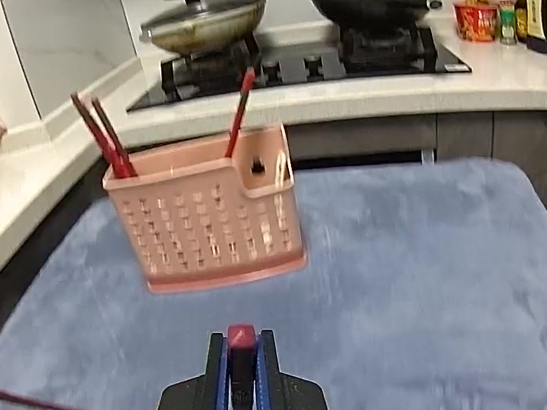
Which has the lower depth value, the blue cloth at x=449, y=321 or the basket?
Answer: blue cloth
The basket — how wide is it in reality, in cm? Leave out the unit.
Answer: 18.1
